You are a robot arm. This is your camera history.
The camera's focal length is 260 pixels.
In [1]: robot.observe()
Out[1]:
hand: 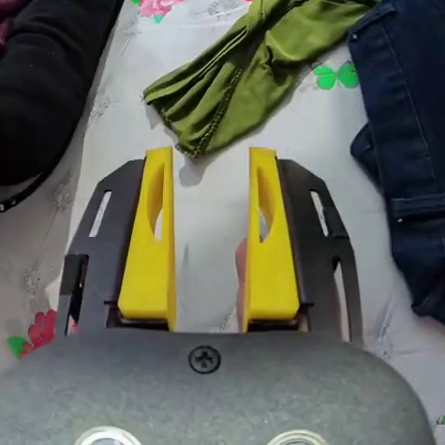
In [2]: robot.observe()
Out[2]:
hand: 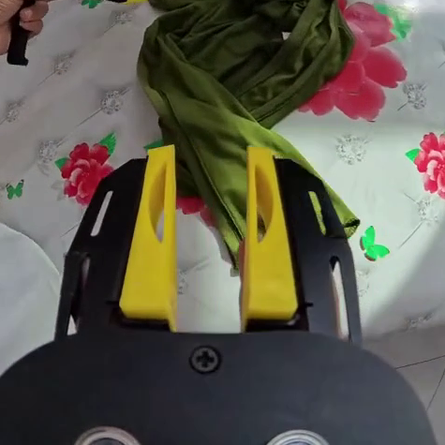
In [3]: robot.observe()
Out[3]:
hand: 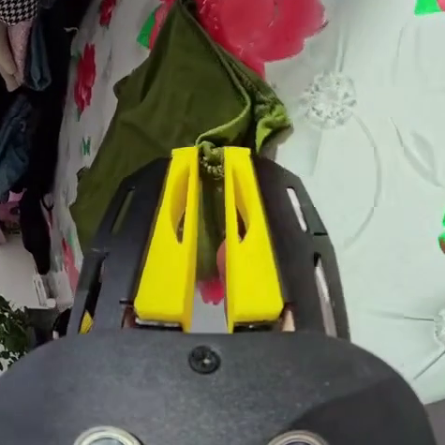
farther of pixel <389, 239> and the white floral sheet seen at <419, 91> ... Pixel <389, 239>
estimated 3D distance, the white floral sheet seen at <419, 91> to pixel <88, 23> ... 0.587 m
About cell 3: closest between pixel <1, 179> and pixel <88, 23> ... Pixel <88, 23>
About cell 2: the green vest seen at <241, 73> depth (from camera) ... 0.285 m
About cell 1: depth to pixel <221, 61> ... 0.174 m
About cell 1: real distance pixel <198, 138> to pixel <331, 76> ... 0.108 m
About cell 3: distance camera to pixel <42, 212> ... 1.026 m
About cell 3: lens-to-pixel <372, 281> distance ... 0.144 m
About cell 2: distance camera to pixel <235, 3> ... 0.267 m
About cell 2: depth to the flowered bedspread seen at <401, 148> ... 0.268 m
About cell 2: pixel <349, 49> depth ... 0.260 m
